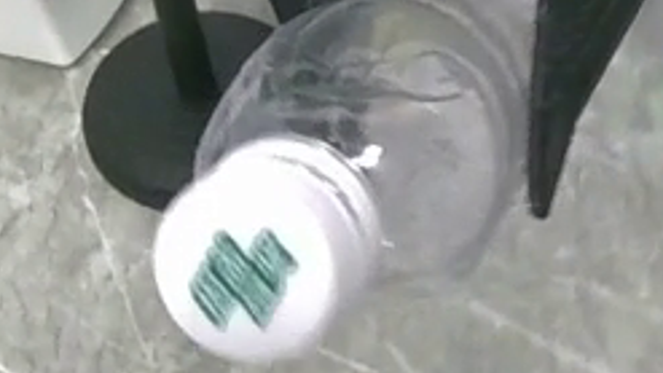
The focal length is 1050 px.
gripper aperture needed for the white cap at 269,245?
roughly 1.5 inches

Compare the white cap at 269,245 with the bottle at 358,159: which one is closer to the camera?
the white cap

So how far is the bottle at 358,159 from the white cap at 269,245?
roughly 1.4 inches

